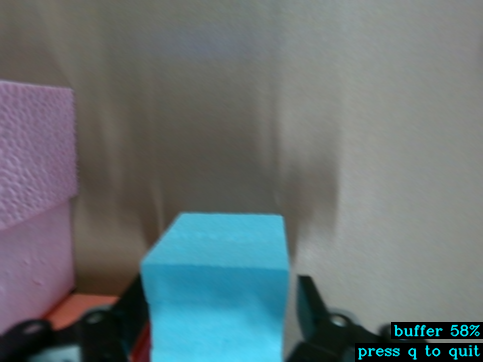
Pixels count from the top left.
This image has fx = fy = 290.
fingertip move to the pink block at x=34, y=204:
left: 8.9 centimetres, then up: 5.5 centimetres, then back: 2.2 centimetres
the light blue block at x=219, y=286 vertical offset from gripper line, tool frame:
up: 2.7 centimetres
